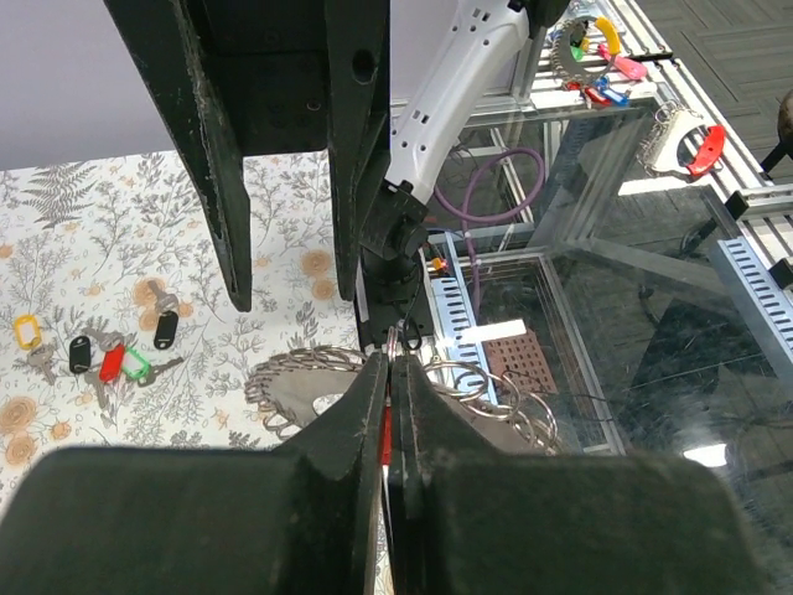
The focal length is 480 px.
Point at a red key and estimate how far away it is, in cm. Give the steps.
Position in the image: (112, 365)
Endpoints: (106, 383), (117, 346)
Apparent span = √((117 − 106)² + (383 − 346)²) = 39 px
True span ≈ 4.2 cm
Depth = focal length × true span ÷ apparent span = 480 × 4.2 ÷ 39 = 51.7 cm
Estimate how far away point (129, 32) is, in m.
0.14
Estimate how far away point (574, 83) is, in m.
0.77
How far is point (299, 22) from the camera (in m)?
0.16
